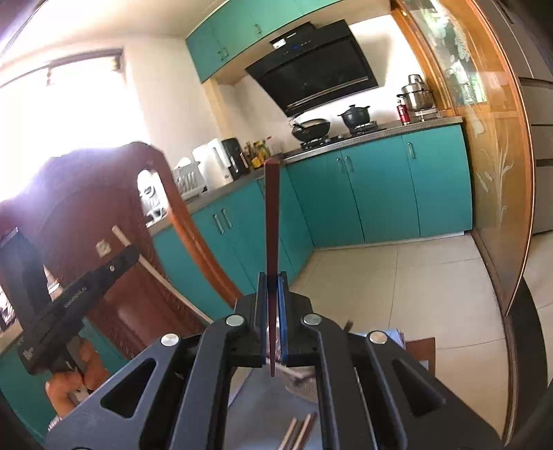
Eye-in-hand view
[request] Need to know how much deeper point 299,233 is than point 199,153. In meters, please. Answer in JSON.
[reply] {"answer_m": 0.49}
[request] If I'm looking through this camera, how far away is point 188,82, in meters? Answer in JSON.
[reply] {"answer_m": 1.50}
[request] How far apart, point to point, are point 389,124 and point 231,57, in meters? Answer in JSON.
[reply] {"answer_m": 1.42}
[request] How far from the camera would you say point 305,216 is, in meters? Answer in JSON.
[reply] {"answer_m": 1.64}
[request] I'd like the distance from the camera to point 359,219. In meters, please. Answer in JSON.
[reply] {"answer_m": 1.43}
